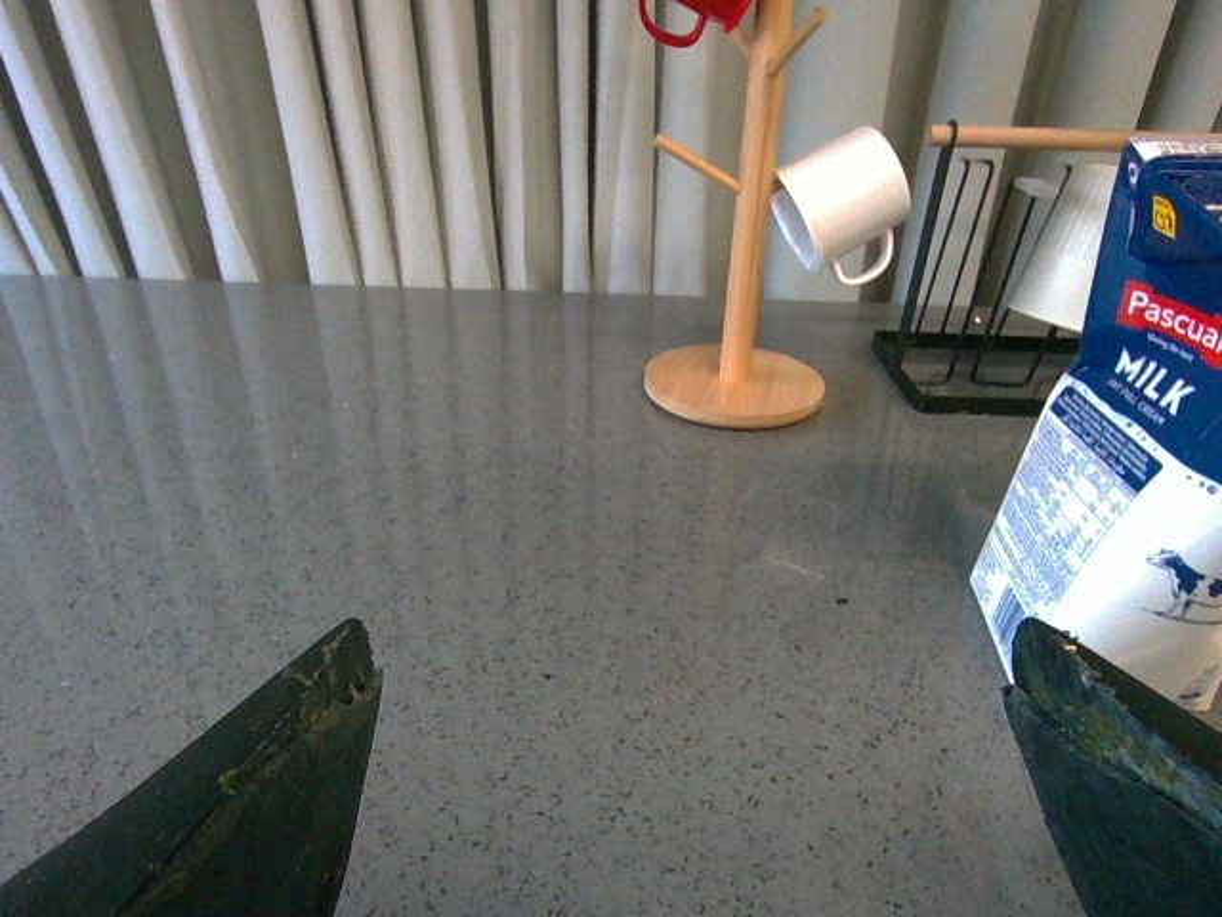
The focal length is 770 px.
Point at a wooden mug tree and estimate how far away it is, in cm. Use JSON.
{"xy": [745, 213], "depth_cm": 47.0}
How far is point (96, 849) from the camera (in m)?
0.062
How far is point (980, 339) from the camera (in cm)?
62.8
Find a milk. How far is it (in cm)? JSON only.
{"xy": [1129, 419], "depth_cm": 26.3}
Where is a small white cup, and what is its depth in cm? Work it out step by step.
Position in the image: (841, 201)
Endpoints: (787, 244), (905, 182)
Size in the image = √((905 − 787)² + (244 − 182)²) = 133 px
Physical size ≈ 7.8 cm
Depth = focal length × physical size / size in the image = 770 × 7.8 / 133 = 45.2 cm
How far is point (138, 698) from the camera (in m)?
0.280
